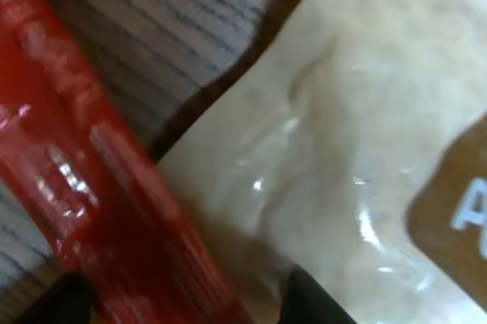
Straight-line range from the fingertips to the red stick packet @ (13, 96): 5.2 centimeters.
